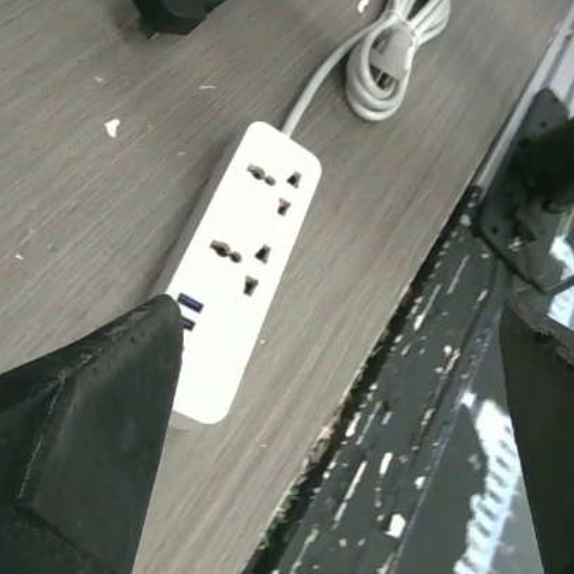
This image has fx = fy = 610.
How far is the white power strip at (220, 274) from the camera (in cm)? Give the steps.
Actual size: about 5.2 cm
Opposite edges: (172, 256), (273, 295)
Apparent size = sqrt((273 - 172)^2 + (295 - 256)^2) = 108 px
Depth = focal length * actual size / apparent size = 610 * 5.2 / 108 = 29.4 cm
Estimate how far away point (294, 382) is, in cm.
33.0
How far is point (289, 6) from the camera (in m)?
0.41
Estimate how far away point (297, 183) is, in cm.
33.6
